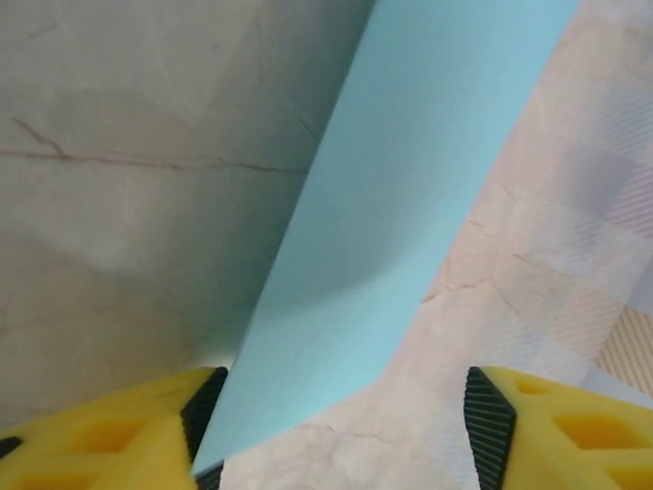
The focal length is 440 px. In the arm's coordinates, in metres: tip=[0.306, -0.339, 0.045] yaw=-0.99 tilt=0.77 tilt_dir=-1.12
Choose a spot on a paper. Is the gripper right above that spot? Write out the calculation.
Paper: at (417, 176)
Going straight down, the gripper lands at: (284, 335)
Error right in the picture: about 0.045 m
Error up in the picture: about 0.028 m
Picture right, in the arm's axes = (cos(yaw), sin(yaw)) = (cos(-0.99), sin(-0.99)) = (0.549, -0.836)
Picture up, in the arm's axes = (-sin(yaw), cos(yaw)) = (0.836, 0.549)
Move = error right * picture right + error up * picture up = 0.045 * (0.549, -0.836) + 0.028 * (0.836, 0.549) = (0.048, -0.022) m
New position = tip + move = (0.306, -0.339) + (0.048, -0.022) = (0.354, -0.361) m
Distance to move = sqrt(0.048^2 + (-0.022)^2) = 0.053 m
Lined up (within 0.02 m)? 0.053 >= 0.02, so no
